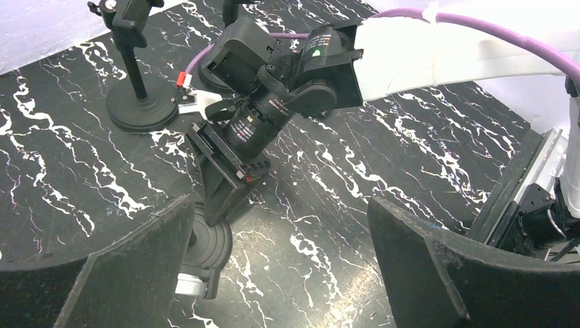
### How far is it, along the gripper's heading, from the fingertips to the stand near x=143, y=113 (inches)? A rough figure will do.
11 in

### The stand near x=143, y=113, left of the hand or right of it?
left

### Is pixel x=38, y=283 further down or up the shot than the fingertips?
down

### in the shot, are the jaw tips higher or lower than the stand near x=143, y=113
lower

